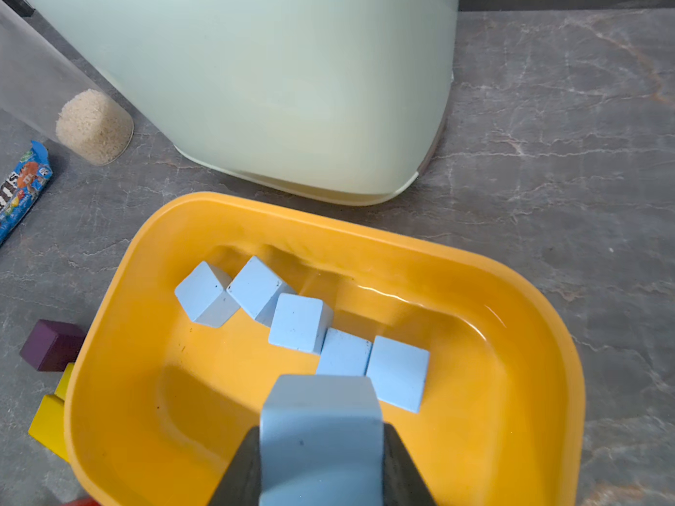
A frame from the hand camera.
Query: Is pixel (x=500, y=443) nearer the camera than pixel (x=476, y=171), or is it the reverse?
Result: pixel (x=500, y=443)
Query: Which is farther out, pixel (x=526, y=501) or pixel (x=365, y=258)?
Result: pixel (x=365, y=258)
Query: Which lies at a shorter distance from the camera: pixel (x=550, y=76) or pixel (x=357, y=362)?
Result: pixel (x=357, y=362)
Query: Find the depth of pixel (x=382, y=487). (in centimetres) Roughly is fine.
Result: 8
